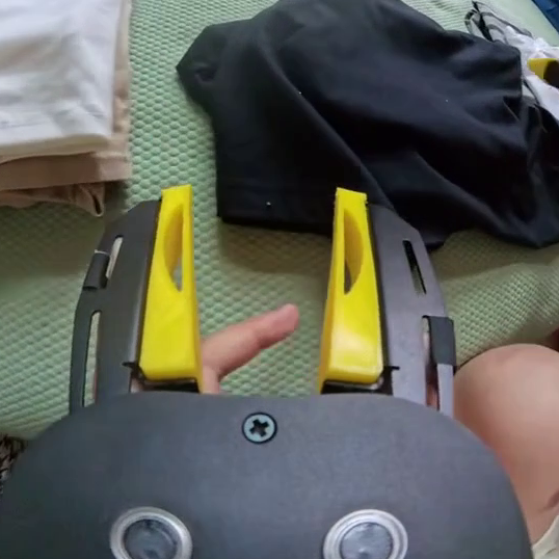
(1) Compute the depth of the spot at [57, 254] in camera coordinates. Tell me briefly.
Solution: 187 millimetres from the camera.
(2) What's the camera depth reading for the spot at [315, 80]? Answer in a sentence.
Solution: I'd estimate 194 millimetres.
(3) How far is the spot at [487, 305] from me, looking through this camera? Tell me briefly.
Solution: About 281 millimetres.
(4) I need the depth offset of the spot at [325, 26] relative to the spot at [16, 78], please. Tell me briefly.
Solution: by 97 millimetres
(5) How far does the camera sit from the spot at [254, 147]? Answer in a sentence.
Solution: That's 200 millimetres.
